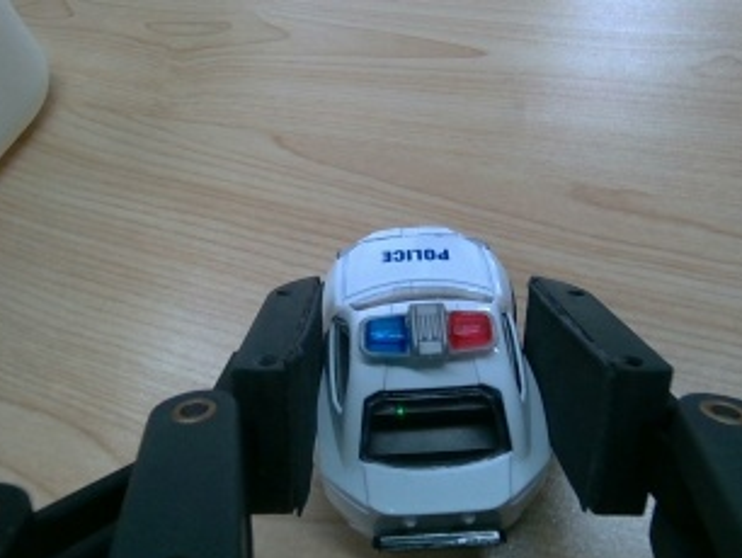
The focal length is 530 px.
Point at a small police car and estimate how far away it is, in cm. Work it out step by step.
Pixel: (432, 435)
Edge pixels: (432, 229), (432, 547)
Apparent size = 547 - 229 = 318 px
True size ≈ 5.3 cm
Distance from the camera = focal length × true size / apparent size = 530 × 5.3 / 318 = 8.8 cm
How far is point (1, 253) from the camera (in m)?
0.155
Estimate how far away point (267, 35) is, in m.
0.193
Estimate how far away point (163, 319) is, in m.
0.137
